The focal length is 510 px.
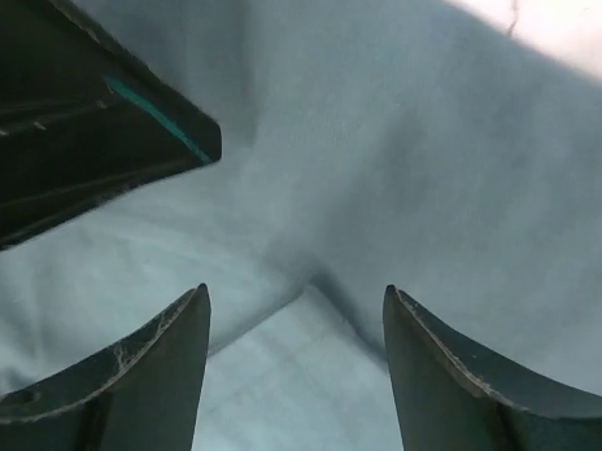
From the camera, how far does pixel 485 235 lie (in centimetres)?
16.6

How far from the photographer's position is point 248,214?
0.185 metres

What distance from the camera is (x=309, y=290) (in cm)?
18.6

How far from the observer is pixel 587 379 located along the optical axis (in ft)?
0.553

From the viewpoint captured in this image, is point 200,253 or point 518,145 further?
point 200,253

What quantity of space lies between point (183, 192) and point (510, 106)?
0.379 feet

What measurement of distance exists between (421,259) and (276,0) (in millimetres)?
98

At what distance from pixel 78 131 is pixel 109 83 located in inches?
0.54

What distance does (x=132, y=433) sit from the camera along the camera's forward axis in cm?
8.2

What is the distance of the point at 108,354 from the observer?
0.317 feet

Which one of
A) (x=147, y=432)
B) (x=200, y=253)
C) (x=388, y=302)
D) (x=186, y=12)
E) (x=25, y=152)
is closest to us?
(x=147, y=432)

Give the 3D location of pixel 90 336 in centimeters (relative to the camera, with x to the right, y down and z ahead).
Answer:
(-9.1, 4.8, 21.6)

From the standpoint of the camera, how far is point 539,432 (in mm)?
52

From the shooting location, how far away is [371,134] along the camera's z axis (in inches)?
6.58

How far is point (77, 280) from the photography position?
0.692 ft

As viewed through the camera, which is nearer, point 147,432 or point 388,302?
point 147,432

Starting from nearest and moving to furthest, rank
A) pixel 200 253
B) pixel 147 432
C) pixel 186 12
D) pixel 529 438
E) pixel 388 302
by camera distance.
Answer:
pixel 529 438, pixel 147 432, pixel 388 302, pixel 186 12, pixel 200 253

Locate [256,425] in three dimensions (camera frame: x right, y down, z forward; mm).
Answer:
(-18, 82, 207)

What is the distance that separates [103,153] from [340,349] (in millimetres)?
110

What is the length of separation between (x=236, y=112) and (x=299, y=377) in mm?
103

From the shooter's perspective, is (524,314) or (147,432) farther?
(524,314)

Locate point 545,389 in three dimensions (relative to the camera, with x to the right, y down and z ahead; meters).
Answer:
(0.037, 0.025, 0.077)

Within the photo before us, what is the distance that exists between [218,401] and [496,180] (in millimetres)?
138
